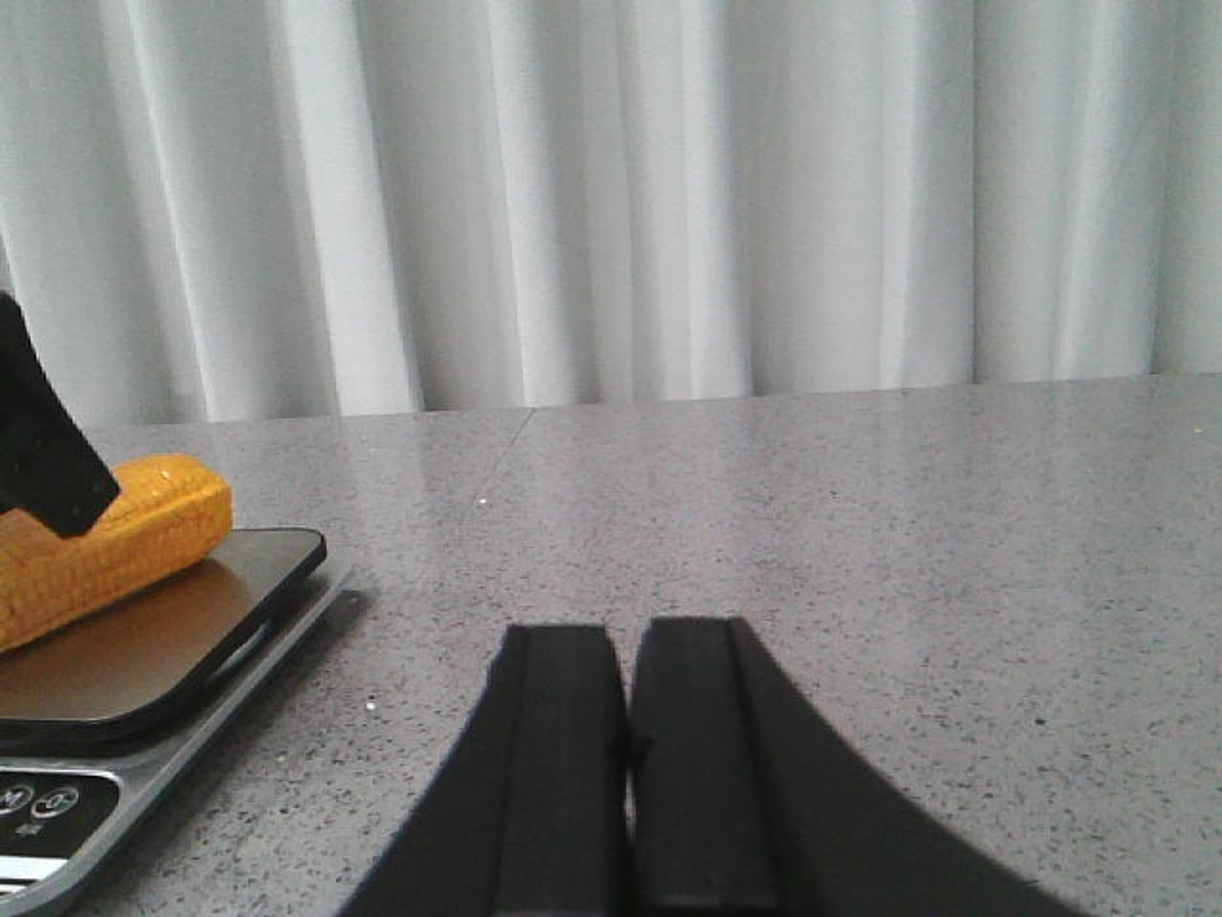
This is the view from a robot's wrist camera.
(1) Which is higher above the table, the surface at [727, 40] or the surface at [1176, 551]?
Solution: surface at [727, 40]
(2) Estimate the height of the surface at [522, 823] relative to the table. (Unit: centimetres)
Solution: 13.8
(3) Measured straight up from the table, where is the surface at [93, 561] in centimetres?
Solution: 5.6
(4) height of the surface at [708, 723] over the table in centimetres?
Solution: 13.5
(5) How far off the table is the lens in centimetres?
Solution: 18.6
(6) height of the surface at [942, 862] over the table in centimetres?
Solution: 13.8
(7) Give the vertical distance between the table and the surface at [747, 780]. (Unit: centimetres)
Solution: 13.5
